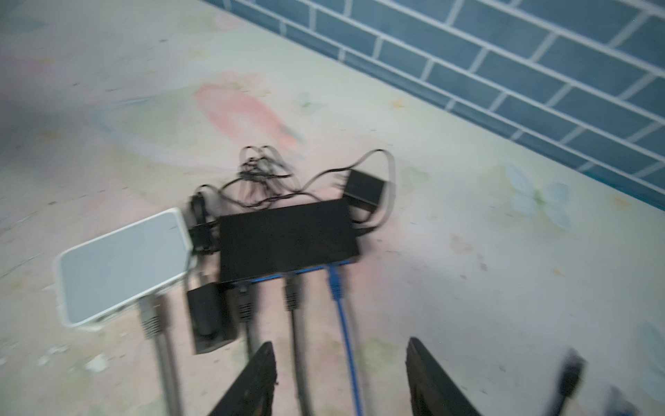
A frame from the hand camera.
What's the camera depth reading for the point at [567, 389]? 23.8 cm
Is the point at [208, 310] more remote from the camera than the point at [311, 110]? No
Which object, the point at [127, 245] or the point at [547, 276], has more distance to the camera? The point at [547, 276]
